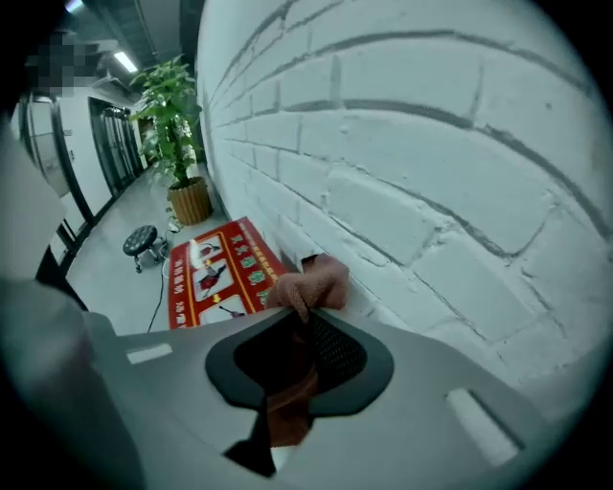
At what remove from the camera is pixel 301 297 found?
103 mm

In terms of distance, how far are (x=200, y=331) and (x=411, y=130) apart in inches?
7.06

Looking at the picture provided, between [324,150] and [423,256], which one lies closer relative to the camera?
[423,256]

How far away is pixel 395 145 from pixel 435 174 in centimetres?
3.5

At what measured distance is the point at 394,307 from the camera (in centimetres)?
13.7

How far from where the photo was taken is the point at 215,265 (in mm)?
209

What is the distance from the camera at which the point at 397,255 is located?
0.12 m

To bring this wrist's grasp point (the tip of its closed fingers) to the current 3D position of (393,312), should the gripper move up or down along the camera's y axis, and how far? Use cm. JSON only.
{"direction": "down", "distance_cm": 2.8}

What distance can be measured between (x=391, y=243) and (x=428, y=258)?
0.03 metres

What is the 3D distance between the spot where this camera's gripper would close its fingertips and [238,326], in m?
0.05

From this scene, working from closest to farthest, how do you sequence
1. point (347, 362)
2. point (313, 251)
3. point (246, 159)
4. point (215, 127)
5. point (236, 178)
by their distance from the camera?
point (347, 362) → point (313, 251) → point (246, 159) → point (236, 178) → point (215, 127)

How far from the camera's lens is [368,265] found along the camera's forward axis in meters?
0.15

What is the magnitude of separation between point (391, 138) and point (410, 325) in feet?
0.59

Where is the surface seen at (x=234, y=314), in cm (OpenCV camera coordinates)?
(-8.8, 8.8, 15.4)

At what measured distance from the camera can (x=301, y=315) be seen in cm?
10.0

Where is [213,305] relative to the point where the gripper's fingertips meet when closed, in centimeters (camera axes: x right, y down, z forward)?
(-11.5, 3.0, 5.4)

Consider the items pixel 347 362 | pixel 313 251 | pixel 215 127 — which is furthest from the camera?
pixel 215 127

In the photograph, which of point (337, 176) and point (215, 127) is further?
point (215, 127)

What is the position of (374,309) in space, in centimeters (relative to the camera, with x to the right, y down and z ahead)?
(8.7, 8.6, 16.3)

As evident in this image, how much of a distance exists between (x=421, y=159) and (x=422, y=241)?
0.198ft

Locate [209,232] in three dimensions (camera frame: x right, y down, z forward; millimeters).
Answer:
(-208, -21, 275)

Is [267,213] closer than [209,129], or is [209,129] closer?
[267,213]

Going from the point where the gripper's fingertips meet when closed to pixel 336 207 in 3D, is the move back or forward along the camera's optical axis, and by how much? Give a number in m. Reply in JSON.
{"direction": "forward", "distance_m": 0.052}

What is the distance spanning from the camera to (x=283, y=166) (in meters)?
0.22

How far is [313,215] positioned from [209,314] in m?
0.19

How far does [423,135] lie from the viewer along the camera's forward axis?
0.07 meters

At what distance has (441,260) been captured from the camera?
0.281 feet
